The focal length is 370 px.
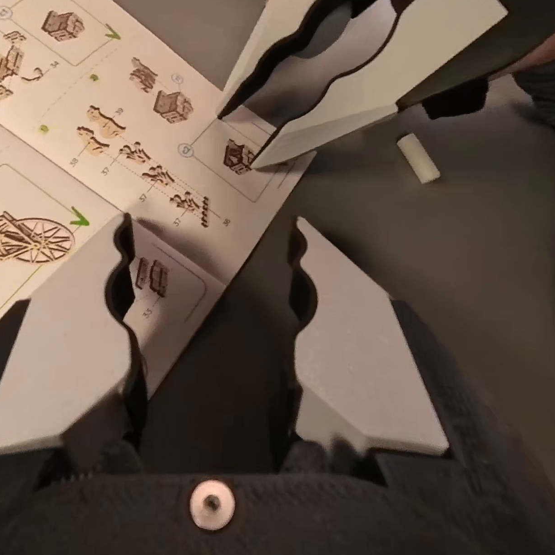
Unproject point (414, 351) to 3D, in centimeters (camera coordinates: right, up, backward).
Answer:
(2.8, -1.5, -8.6)

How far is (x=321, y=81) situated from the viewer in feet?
0.685

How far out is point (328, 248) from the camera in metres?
0.116

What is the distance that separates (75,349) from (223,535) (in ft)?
0.152

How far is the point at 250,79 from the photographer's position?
6.14 inches

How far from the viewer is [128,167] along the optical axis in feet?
0.501

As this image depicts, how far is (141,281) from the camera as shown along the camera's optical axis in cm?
14.1

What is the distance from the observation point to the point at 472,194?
0.727 feet

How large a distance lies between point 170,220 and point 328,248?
7.4 cm

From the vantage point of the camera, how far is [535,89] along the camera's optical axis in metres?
0.233

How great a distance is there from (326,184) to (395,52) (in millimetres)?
64

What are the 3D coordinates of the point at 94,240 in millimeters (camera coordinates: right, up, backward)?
(-57, 11, -105)

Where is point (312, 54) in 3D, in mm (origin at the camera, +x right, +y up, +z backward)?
(17, 119, -193)

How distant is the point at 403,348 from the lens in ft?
0.282

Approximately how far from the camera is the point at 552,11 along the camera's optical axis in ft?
0.421

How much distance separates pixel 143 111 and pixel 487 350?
197 mm
